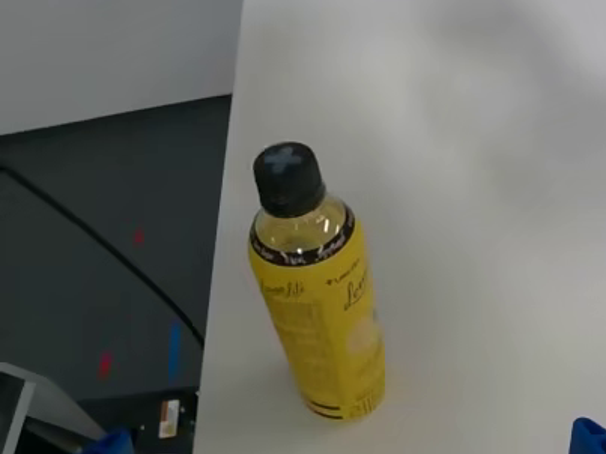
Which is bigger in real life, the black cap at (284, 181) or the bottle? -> the bottle
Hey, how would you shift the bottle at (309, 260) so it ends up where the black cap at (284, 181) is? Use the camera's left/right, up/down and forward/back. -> left by 0.4 inches / up by 1.4 inches / back by 0.8 inches
